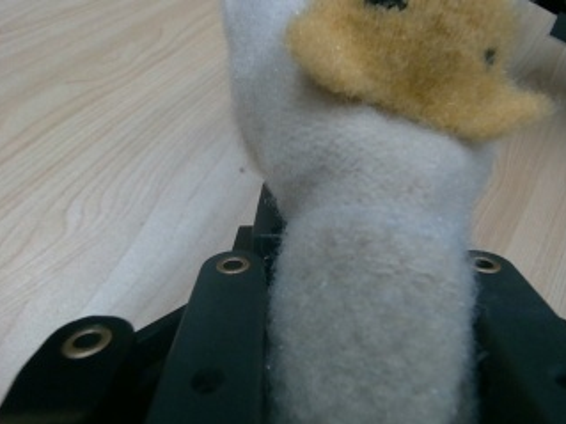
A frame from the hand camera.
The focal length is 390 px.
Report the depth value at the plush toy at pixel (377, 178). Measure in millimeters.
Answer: Maybe 71 mm.
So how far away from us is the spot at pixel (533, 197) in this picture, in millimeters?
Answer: Estimated at 243 mm.
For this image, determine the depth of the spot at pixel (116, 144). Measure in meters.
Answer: Around 0.226 m.
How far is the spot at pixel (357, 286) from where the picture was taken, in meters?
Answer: It's about 0.063 m away.
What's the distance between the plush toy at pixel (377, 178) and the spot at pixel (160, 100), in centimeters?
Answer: approx 20.8 cm
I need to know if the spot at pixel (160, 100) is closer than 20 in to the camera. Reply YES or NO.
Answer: YES
